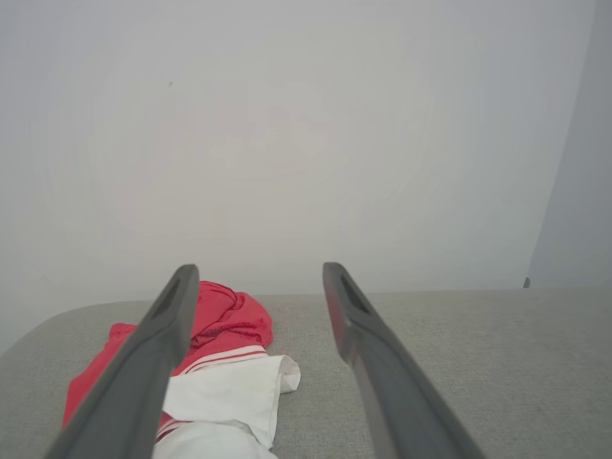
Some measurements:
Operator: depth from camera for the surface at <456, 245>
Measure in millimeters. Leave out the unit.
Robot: 691
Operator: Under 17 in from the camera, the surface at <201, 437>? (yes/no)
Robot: yes
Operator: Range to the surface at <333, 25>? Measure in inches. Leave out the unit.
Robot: 19.6
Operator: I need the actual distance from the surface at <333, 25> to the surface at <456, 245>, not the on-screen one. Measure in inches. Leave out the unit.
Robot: 19.2
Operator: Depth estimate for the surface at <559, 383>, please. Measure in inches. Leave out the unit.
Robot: 11.5
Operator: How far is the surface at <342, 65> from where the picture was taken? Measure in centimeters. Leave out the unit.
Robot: 52.2
